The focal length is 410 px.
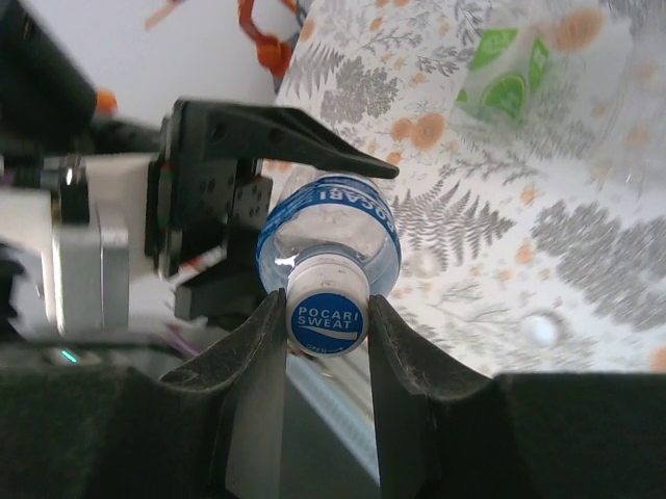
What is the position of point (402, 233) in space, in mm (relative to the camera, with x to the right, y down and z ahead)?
(81, -18, 497)

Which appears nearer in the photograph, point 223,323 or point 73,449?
point 73,449

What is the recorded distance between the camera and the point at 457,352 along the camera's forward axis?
16.61 inches

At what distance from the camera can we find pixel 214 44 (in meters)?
0.717

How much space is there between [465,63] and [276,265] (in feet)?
1.330

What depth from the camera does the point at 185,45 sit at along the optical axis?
68.9 centimetres

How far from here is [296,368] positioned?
7.8 cm

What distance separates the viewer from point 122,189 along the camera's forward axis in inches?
6.81

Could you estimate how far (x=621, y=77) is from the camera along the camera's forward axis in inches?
13.89

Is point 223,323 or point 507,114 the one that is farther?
point 223,323

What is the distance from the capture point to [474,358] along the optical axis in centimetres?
40.8

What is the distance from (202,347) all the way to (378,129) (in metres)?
0.530

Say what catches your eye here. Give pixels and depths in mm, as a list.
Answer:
- green-labelled bottle (508,73): 371 mm
- loose white cap (541,331): 366 mm
- bottle cap (326,314): 120 mm

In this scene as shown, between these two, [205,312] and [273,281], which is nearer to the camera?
[273,281]

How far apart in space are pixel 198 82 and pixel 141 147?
578mm

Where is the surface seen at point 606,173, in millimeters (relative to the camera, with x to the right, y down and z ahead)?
(234, -65, 350)

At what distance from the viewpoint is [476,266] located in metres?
0.422

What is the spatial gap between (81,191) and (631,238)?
1.243ft
